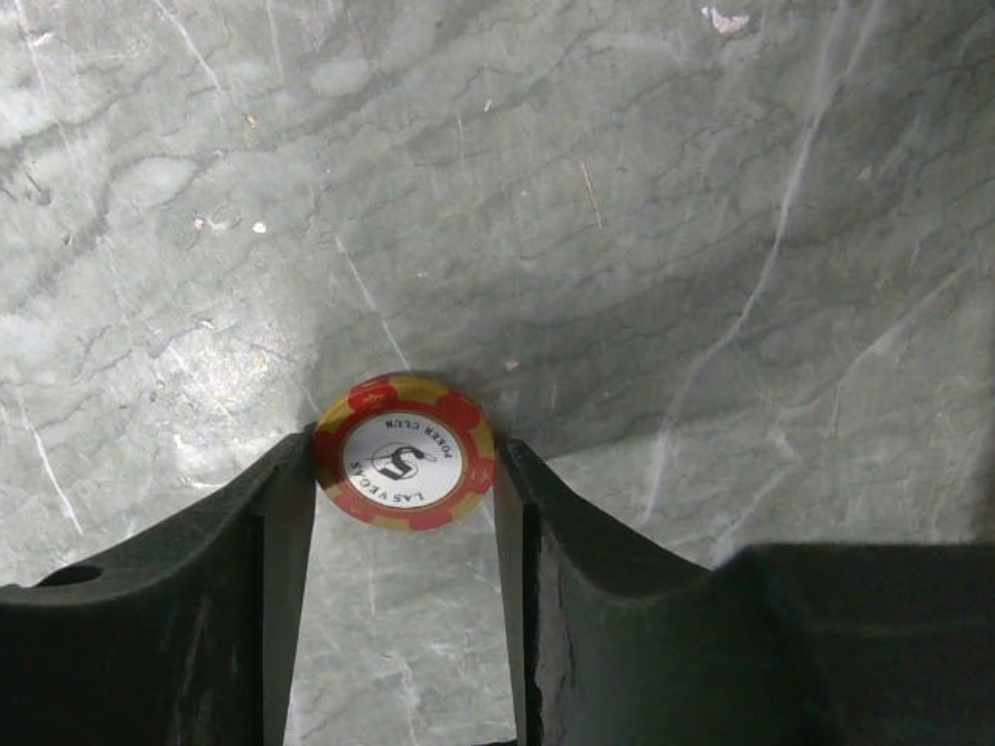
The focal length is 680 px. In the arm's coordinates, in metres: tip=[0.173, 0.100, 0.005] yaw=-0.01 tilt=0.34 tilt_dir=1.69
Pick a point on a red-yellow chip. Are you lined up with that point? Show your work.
Red-yellow chip: at (404, 439)
Spot straight below the gripper: (407, 454)
Error right in the picture ≈ 0.000 m
Error up in the picture ≈ 0.006 m
Picture right, in the arm's axes = (cos(yaw), sin(yaw)) = (cos(-0.01), sin(-0.01)) = (1.000, -0.010)
Picture up, in the arm's axes = (-sin(yaw), cos(yaw)) = (0.010, 1.000)
Move = error right × picture right + error up × picture up = 0.000 × (1.000, -0.010) + 0.006 × (0.010, 1.000) = (0.000, 0.006) m
Target = tip + move = (0.173, 0.100) + (0.000, 0.006) = (0.173, 0.106) m
Distance to move = √(0.000² + 0.006²) = 0.006 m
Lined up (within 0.02 m)? 0.006 < 0.02, so yes
